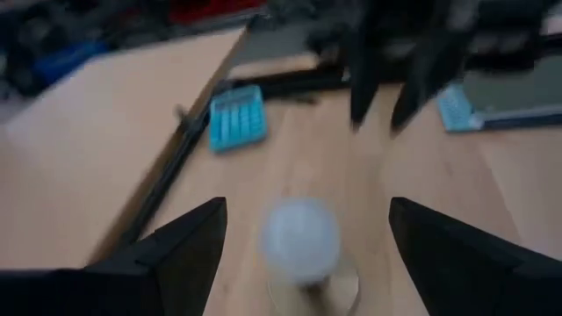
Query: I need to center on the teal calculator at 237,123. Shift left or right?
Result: left
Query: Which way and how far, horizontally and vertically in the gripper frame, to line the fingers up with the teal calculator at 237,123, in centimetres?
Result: 9.4 left, then 5.7 down
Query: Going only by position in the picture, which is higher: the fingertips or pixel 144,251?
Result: the fingertips
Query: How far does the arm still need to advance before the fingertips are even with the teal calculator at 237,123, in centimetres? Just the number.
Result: 41.0
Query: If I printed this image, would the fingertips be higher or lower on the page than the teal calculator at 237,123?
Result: lower
